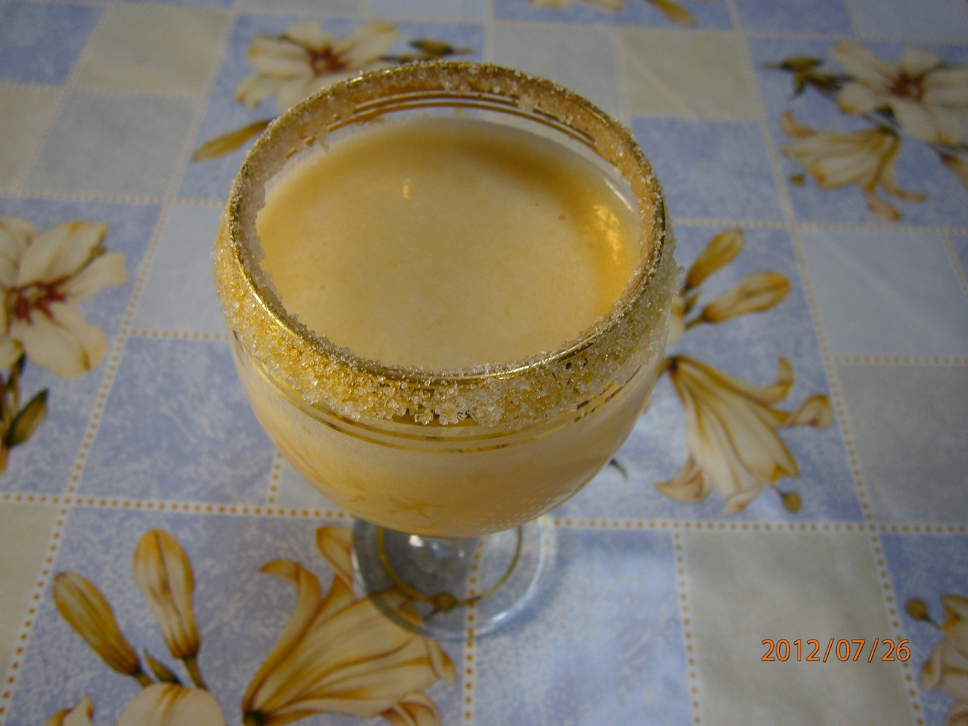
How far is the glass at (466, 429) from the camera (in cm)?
14.6
